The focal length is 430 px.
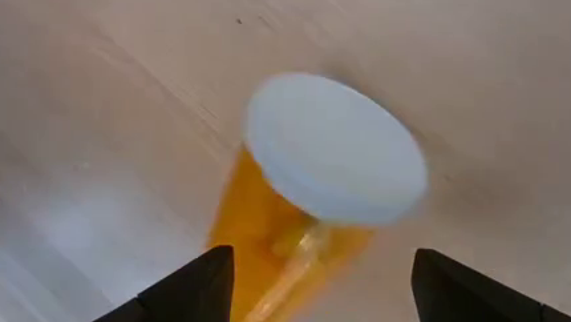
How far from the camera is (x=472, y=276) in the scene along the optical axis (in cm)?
8.3

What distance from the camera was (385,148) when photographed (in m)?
0.117

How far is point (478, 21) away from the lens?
0.323 ft

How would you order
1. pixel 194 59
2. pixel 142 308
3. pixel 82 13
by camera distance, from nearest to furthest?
pixel 142 308 → pixel 194 59 → pixel 82 13

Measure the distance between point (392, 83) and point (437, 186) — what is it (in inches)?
1.19

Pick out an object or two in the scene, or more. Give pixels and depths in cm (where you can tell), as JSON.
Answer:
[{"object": "white cap", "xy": [332, 149]}, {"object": "orange medicine bottle", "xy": [290, 249], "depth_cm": 13.5}]

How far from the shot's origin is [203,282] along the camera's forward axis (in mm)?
82

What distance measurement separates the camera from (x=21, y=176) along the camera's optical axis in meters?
0.235

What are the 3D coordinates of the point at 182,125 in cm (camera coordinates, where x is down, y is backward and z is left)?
(-1.3, -15.8, 3.8)

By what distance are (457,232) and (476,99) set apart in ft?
0.120

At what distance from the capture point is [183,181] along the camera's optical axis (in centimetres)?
16.8

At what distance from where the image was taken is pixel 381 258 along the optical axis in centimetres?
13.3

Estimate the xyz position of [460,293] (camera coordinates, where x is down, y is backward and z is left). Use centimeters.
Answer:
(2.5, -7.9, -3.3)

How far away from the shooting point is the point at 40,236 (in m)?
0.250

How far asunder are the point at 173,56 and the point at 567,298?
138 mm

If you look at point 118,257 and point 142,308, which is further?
point 118,257

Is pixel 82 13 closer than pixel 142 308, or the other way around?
pixel 142 308
